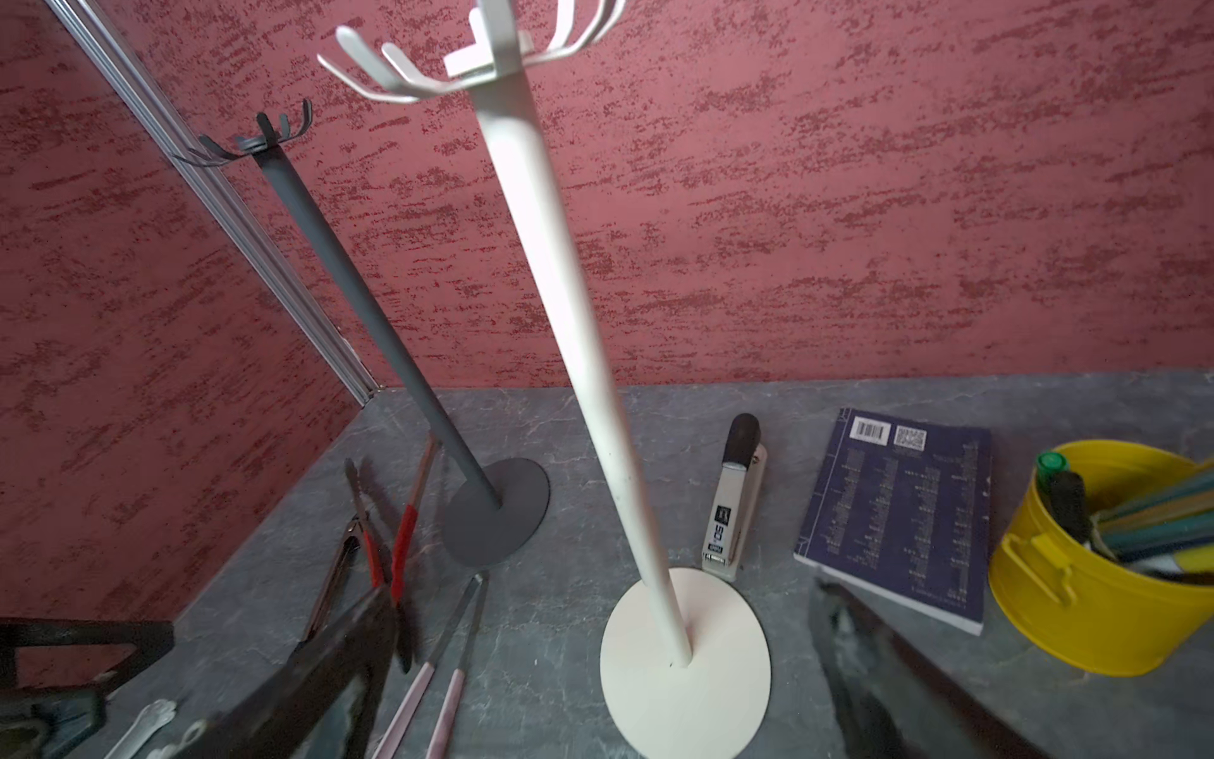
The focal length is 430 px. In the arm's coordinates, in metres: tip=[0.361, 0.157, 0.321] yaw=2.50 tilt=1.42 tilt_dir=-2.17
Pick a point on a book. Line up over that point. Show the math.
Book: at (895, 525)
Going straight down, the gripper lands: below the image
Offset right in the image ≈ 0.181 m
Offset up in the image ≈ 0.186 m
Image right, in the arm's axes = (cos(yaw), sin(yaw)) = (cos(2.50), sin(2.50)) = (-0.801, 0.598)
Image up, in the arm's axes = (-sin(yaw), cos(yaw)) = (-0.598, -0.801)
Move = offset right * image right + offset up * image up = 0.181 * (-0.801, 0.598) + 0.186 * (-0.598, -0.801) = (-0.256, -0.041) m
New position = tip + move = (0.361, 0.157) + (-0.256, -0.041) = (0.105, 0.116) m
Length of the move = sqrt((-0.256)^2 + (-0.041)^2) = 0.259 m
Lined up to begin with (within 0.02 m)? 0.259 >= 0.02, so no
